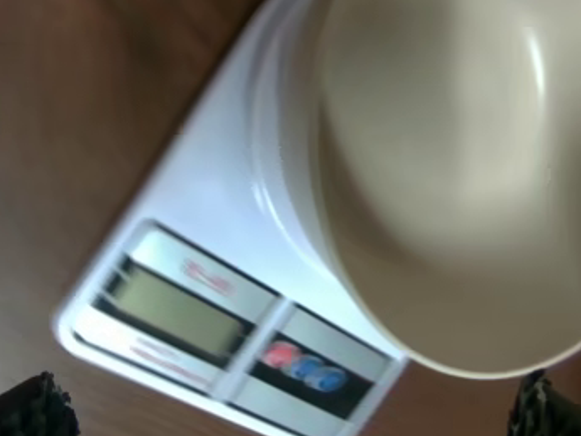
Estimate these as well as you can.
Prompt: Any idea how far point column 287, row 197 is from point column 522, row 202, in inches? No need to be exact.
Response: 4 inches

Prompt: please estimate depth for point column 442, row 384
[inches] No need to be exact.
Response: 12 inches

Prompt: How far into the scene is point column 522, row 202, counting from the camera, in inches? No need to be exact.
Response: 10 inches

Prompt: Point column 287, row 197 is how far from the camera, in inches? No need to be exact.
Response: 8 inches

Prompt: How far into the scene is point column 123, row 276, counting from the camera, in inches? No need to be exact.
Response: 8 inches

